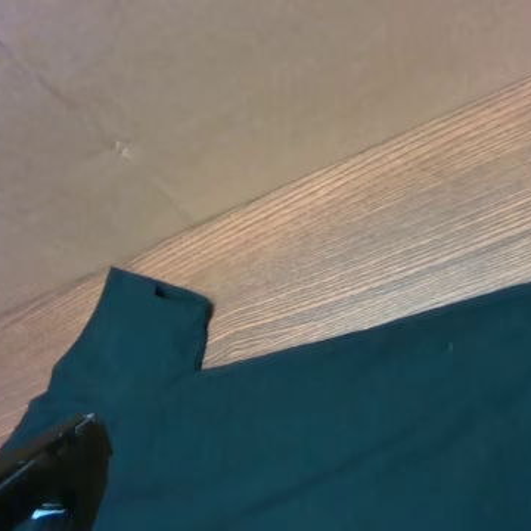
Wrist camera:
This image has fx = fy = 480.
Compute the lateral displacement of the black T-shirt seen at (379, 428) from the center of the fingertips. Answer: Right by 3.6 cm
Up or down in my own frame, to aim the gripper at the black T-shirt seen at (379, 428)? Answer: Down
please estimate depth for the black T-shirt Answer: 36.5 cm
